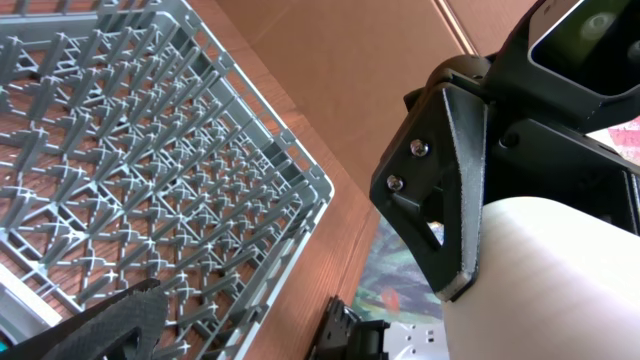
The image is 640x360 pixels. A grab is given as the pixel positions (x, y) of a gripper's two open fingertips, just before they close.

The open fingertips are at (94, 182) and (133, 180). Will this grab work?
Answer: No

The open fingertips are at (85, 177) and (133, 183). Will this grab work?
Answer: No

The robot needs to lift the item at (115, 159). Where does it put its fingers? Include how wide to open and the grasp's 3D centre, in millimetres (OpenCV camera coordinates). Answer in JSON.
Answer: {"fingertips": [[90, 160], [125, 158]], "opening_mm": 43, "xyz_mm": [-278, -28, 422]}

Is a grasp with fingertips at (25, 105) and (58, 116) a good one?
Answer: No

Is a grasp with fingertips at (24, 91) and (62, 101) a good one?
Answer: Yes

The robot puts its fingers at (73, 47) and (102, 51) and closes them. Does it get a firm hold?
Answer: Yes

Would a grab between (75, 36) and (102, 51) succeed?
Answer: Yes

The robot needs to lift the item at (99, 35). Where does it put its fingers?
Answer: [[72, 43], [101, 58]]

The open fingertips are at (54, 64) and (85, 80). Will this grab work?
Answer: No

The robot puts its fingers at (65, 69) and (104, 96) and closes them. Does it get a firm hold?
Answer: Yes

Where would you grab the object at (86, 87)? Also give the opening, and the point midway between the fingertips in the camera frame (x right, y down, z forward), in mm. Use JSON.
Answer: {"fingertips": [[71, 79], [100, 89]], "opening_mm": 33, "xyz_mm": [-320, -131, 438]}

